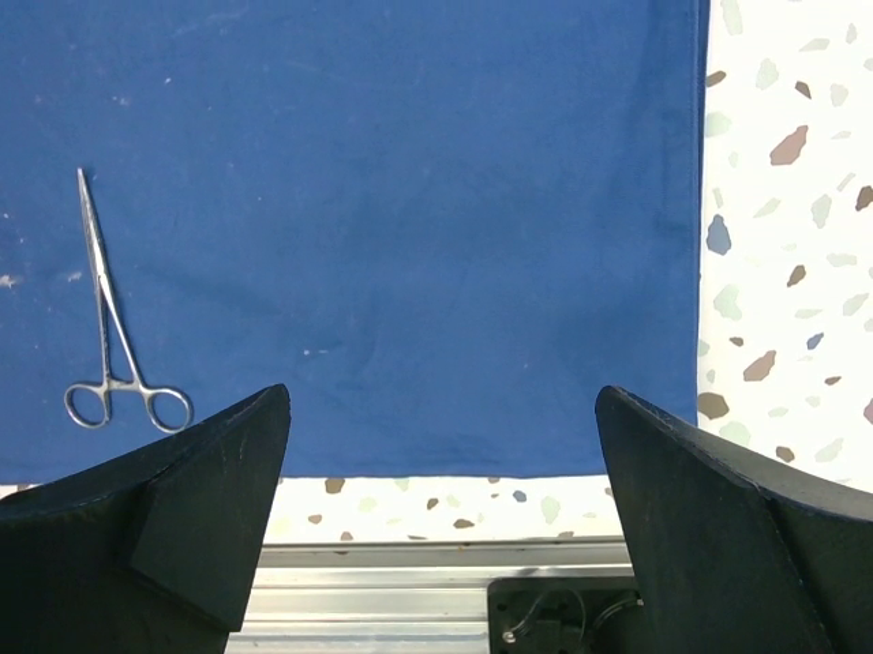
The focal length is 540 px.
tool tip to the cloth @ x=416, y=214 - 6.2 inches
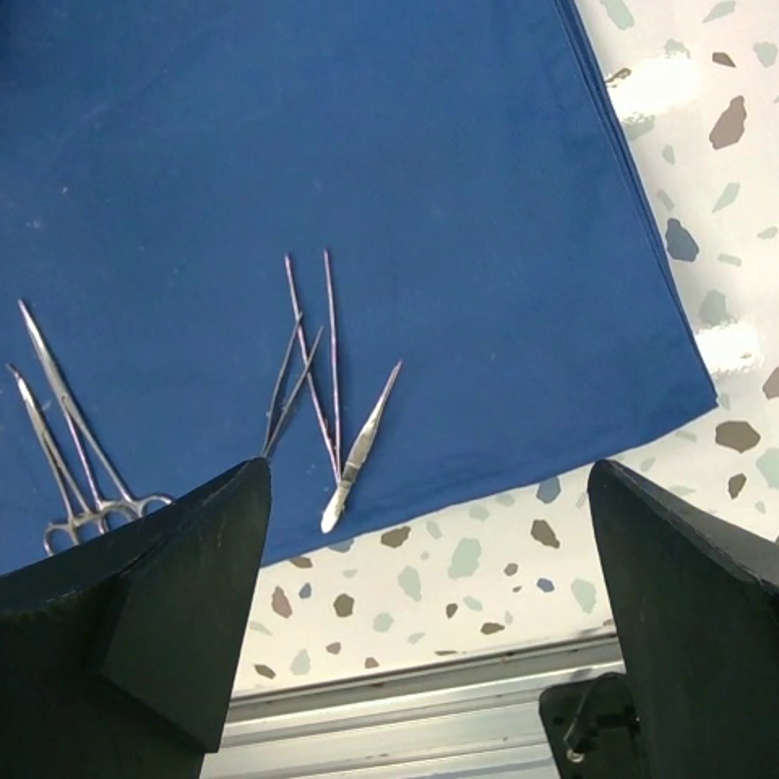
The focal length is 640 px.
tool tip to the cloth @ x=132, y=161 - 10.5 inches
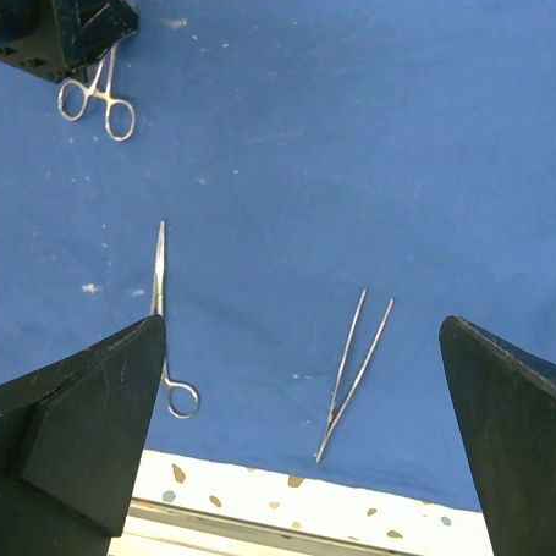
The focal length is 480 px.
tool tip to the cloth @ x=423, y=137 - 8.2 inches
